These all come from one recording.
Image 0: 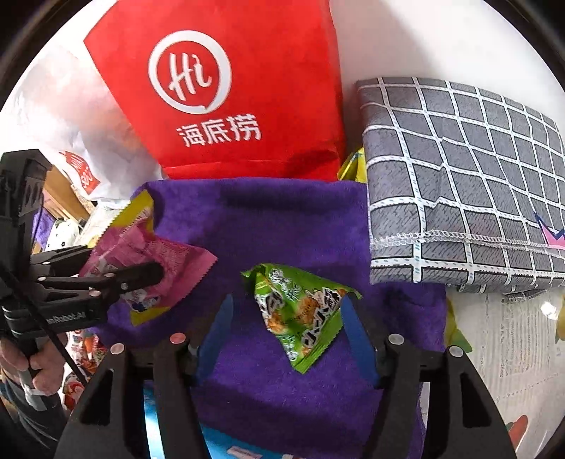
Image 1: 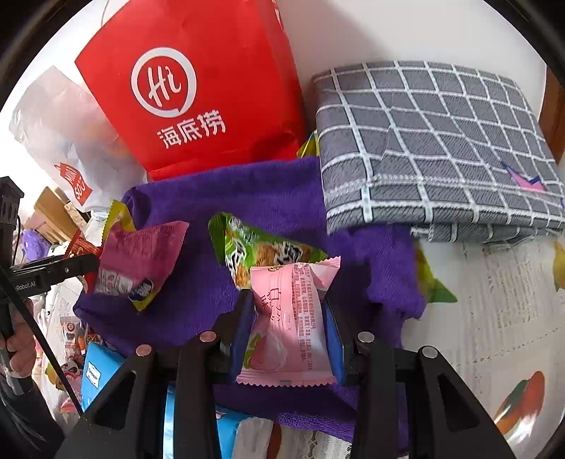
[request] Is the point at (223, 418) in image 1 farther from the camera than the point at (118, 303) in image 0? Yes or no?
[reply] No.
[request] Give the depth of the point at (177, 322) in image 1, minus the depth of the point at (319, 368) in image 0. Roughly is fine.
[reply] 3 centimetres.
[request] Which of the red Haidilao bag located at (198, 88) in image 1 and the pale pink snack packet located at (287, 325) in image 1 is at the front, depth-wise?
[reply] The pale pink snack packet.
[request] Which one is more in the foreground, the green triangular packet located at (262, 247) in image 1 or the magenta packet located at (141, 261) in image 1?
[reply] The green triangular packet.
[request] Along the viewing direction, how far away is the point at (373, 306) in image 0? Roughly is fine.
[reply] 15 centimetres.
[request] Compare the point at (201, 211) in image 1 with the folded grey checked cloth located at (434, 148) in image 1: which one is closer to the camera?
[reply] The folded grey checked cloth located at (434, 148) in image 1.
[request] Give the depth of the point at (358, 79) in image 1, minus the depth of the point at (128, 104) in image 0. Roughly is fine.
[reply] 5 centimetres.
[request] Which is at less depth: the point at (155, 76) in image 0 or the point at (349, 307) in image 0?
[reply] The point at (349, 307) in image 0.
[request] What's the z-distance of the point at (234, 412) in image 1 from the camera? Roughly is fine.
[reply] 9 centimetres.
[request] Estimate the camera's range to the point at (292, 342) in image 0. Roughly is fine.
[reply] 13 centimetres.
